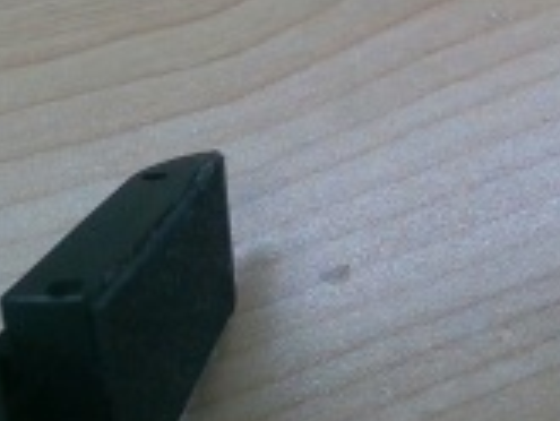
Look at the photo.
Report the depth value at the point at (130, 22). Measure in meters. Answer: ~0.135 m.
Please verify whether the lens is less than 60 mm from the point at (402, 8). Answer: No.
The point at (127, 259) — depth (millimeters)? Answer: ~81 mm.
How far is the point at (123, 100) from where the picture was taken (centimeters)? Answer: ~12.8 cm.
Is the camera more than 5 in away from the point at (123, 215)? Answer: No.
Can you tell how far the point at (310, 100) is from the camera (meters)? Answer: ~0.123 m.
